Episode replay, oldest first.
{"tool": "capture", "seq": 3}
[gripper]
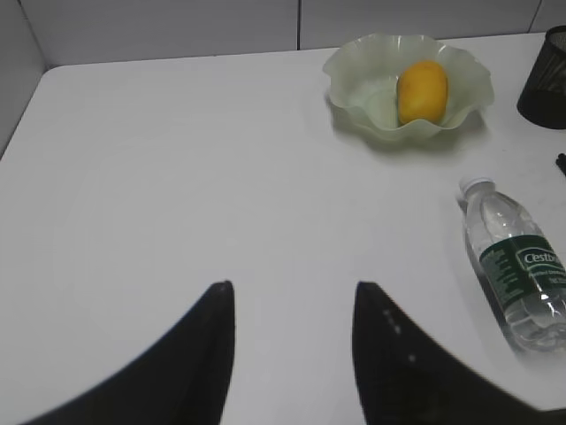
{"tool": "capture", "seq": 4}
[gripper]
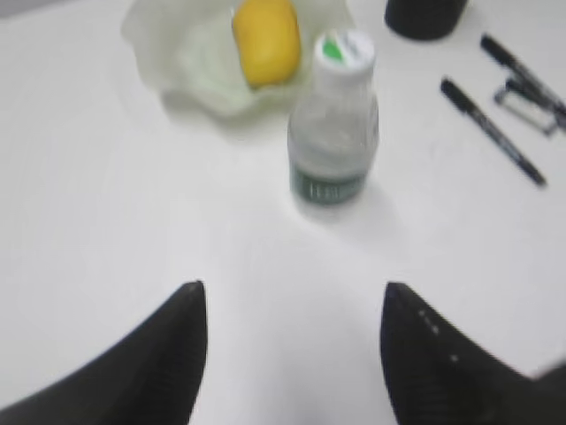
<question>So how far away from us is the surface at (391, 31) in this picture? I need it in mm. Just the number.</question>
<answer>453</answer>
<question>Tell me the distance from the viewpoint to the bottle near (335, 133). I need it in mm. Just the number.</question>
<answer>248</answer>
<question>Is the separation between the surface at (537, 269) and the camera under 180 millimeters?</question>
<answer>No</answer>
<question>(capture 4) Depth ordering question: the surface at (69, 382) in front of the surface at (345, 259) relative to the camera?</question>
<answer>Yes</answer>
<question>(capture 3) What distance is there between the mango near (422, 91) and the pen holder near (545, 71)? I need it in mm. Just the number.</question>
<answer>148</answer>
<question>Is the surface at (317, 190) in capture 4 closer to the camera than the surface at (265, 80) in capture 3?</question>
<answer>Yes</answer>
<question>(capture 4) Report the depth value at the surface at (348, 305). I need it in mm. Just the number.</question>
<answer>319</answer>
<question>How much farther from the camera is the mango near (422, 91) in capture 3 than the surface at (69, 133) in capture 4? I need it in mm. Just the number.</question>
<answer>137</answer>
